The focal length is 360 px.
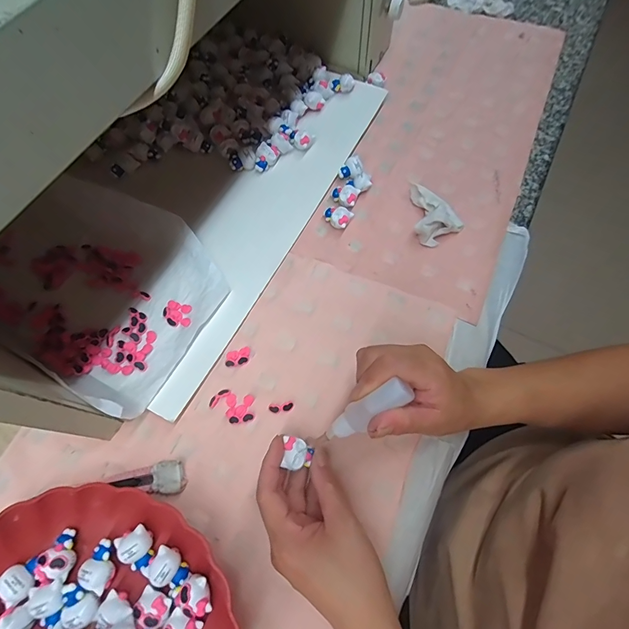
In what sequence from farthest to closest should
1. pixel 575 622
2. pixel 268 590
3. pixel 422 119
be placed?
pixel 422 119 > pixel 268 590 > pixel 575 622

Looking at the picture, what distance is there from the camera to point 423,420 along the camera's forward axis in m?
0.269

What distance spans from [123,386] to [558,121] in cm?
65.2

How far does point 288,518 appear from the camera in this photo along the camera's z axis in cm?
26.3

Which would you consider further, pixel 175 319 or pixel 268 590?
pixel 175 319

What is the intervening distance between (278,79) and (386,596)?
2.003 ft

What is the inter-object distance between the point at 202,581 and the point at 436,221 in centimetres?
40.5

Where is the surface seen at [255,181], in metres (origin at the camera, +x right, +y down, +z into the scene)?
(-0.074, -0.166, 0.453)

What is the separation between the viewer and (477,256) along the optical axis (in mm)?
415

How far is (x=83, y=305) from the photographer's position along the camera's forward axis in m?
0.384

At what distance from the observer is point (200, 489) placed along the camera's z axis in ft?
1.063

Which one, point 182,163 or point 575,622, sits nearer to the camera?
point 575,622

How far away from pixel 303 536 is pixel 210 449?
0.124 metres

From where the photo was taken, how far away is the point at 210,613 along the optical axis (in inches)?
10.92

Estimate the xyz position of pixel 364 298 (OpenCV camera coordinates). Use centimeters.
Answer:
(5.5, -1.8, 39.9)

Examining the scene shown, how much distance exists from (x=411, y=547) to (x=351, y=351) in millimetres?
180

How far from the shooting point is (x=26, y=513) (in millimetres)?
288

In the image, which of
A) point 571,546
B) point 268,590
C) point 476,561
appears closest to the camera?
point 571,546

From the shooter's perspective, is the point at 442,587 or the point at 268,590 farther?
the point at 442,587

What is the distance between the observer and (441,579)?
0.343 meters

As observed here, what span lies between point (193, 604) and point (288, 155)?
0.473 metres

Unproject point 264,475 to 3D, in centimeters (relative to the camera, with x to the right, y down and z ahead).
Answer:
(-3.9, 12.5, 28.1)

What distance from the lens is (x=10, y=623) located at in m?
0.271
